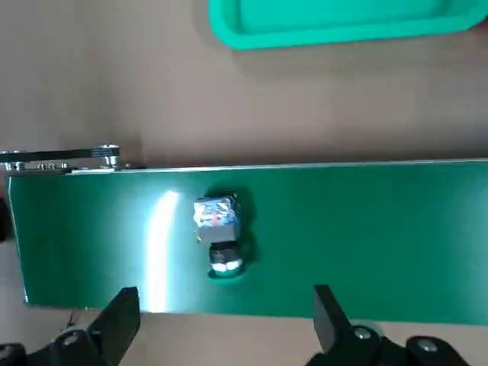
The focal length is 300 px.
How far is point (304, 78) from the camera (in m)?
0.322
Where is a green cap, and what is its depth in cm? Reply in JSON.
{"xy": [226, 274], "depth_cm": 27.8}
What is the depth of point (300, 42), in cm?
28.6
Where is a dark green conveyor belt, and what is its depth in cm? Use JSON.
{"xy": [366, 237], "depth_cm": 26.7}
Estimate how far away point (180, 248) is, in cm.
29.6
